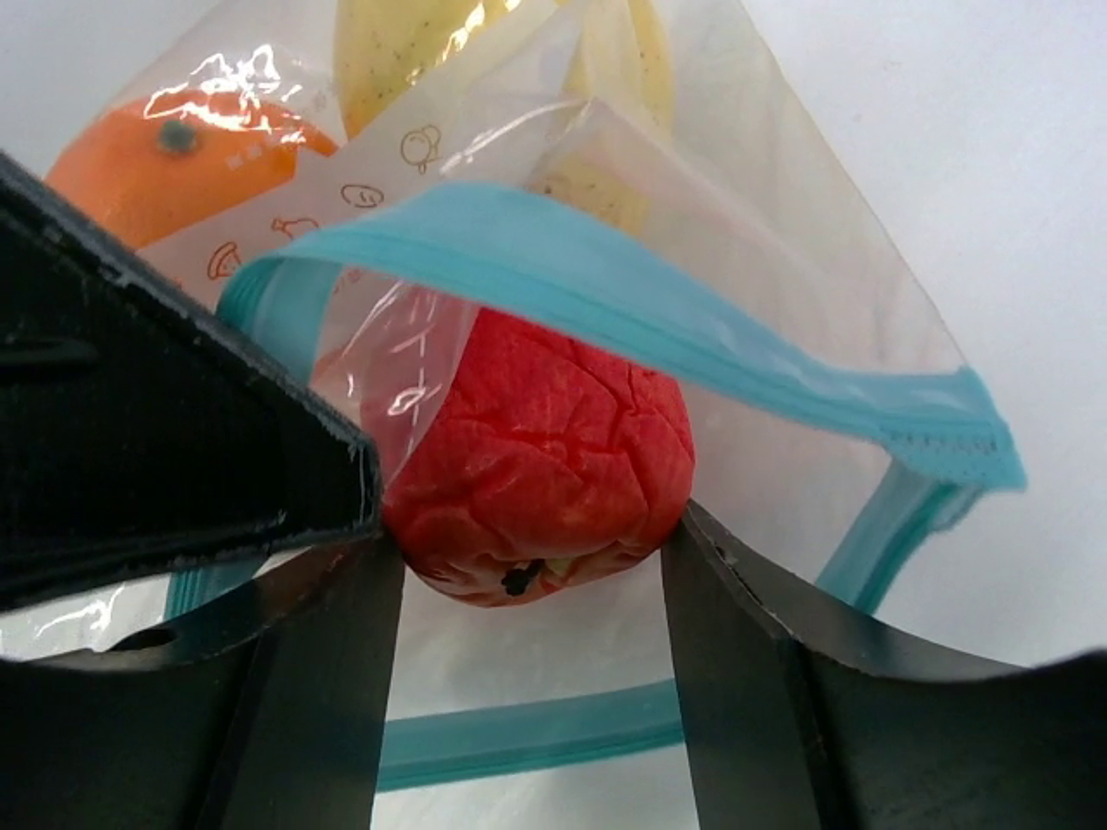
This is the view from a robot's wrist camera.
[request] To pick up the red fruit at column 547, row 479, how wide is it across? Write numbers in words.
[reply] forty-six millimetres
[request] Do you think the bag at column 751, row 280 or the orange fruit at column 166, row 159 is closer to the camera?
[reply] the orange fruit
